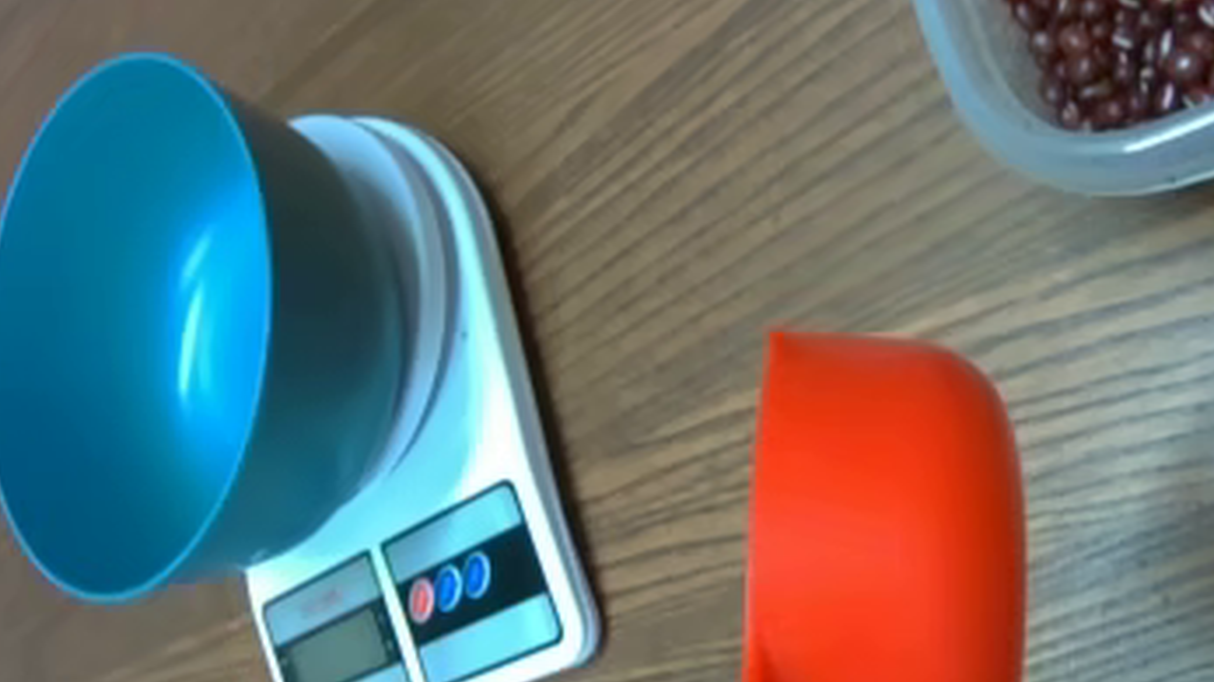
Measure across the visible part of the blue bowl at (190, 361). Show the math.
Actual span ≈ 15.2 cm
Opposite edges: (192, 68), (192, 578)
Span in pixels = 578 − 68 = 510 px
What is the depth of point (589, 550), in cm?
37.5
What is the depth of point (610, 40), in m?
0.378
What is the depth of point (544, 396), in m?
0.388
